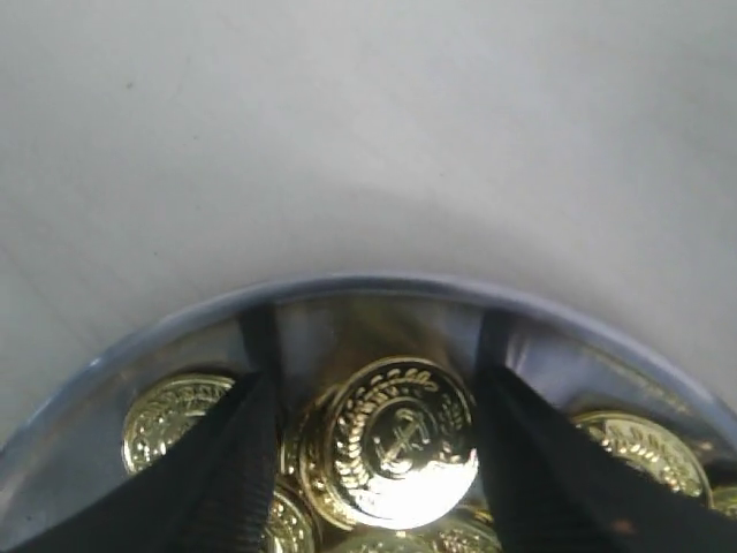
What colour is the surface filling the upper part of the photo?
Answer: The surface is a pale grey.
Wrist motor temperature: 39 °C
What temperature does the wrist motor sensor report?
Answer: 39 °C
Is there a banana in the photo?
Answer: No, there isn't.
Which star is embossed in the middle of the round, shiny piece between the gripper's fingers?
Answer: It isn't a star; the emblem in the middle is an anchor.
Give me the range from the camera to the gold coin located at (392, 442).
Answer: About 114 millimeters
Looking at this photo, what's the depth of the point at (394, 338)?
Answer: About 121 millimeters
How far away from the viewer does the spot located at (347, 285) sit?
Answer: About 122 millimeters
